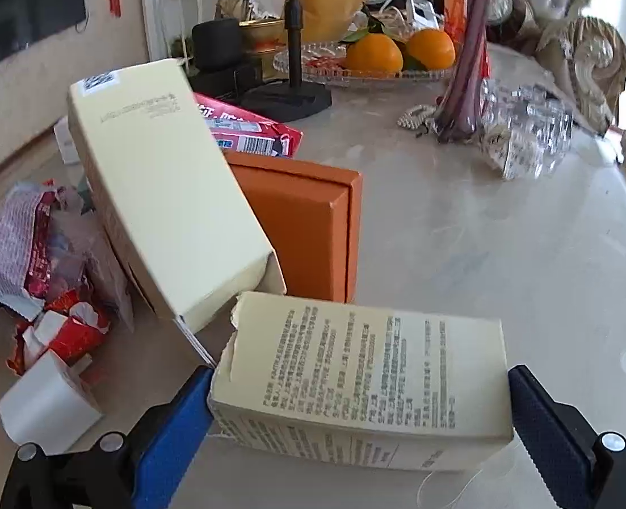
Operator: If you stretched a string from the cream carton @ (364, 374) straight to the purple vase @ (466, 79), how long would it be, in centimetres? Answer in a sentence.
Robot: The segment joining the cream carton @ (364, 374) and the purple vase @ (466, 79) has a length of 31.7 centimetres.
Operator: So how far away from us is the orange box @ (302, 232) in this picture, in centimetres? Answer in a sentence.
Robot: From the viewpoint of this photo, the orange box @ (302, 232) is 13.9 centimetres away.
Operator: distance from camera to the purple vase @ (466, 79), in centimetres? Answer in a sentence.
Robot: Along the camera's viewing axis, the purple vase @ (466, 79) is 29.2 centimetres out.
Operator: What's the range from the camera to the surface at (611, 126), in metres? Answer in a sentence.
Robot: The surface at (611, 126) sits 0.827 metres from the camera.
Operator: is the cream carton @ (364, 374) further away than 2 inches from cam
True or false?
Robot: true
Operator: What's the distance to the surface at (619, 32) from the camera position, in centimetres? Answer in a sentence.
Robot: Along the camera's viewing axis, the surface at (619, 32) is 63.2 centimetres out.
